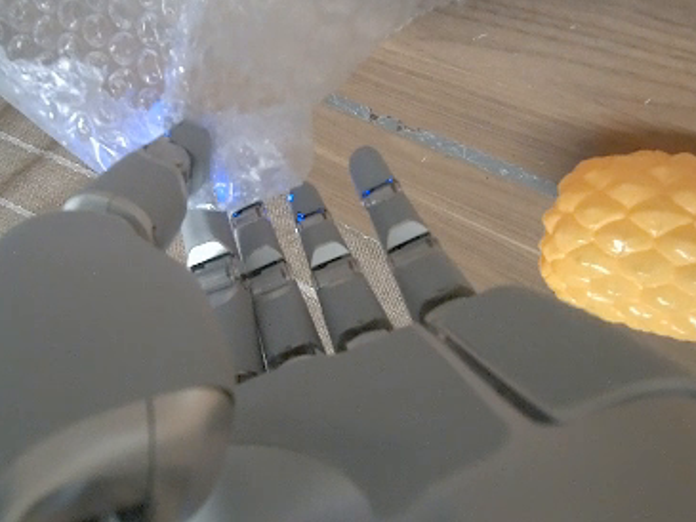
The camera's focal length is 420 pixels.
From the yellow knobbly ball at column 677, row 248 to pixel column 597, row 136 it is 3.0 in.
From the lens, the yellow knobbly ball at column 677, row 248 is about 9.0 in away.
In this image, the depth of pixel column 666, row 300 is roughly 9.3 in.
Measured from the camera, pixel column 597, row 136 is 10.9 in away.
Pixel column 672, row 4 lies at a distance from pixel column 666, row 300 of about 4.6 in.
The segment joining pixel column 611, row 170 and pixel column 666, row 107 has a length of 1.3 in.
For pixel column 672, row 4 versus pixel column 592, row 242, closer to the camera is pixel column 672, row 4.
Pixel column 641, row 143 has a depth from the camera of 10.5 in.
